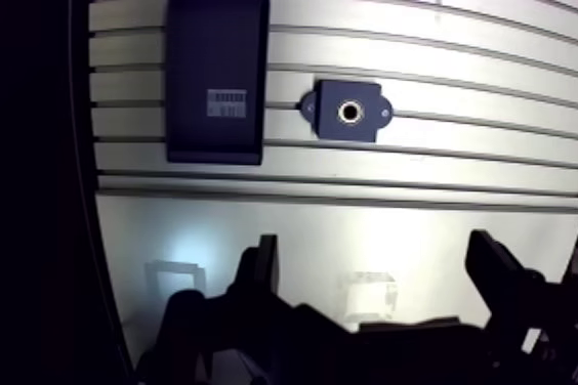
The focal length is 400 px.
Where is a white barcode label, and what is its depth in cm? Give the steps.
Pixel: (224, 99)
Edge pixels: (226, 90), (226, 117)
Span in pixels = 117 − 90 = 27 px
Actual span ≈ 3.4 cm
Depth = focal length × actual span / span in pixels = 400 × 3.4 / 27 = 50.4 cm
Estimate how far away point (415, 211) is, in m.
0.548
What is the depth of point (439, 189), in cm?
55.0
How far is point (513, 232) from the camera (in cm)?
57.0
